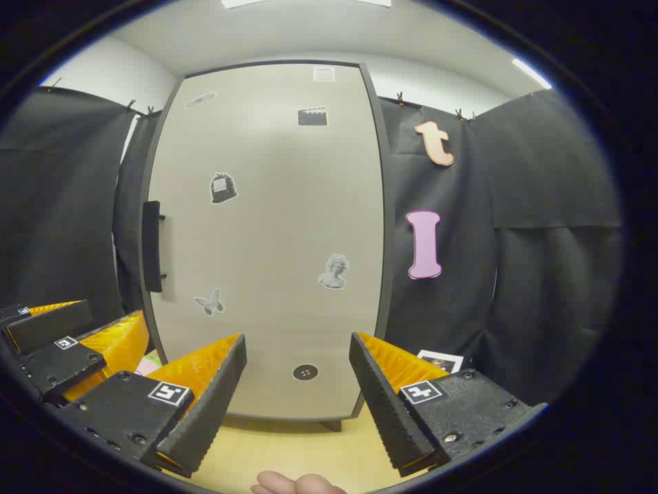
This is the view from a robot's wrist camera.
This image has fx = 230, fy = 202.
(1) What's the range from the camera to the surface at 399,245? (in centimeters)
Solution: That's 87.2 cm.
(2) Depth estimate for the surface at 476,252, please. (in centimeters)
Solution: The depth is 87.2 cm.
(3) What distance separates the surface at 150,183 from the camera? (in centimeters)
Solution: Close to 25.8 cm.
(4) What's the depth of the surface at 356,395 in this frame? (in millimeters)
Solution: The depth is 319 mm.
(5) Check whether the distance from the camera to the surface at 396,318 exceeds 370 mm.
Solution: Yes.
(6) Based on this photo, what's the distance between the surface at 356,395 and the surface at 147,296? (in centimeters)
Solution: Around 42.0 cm, point to point.
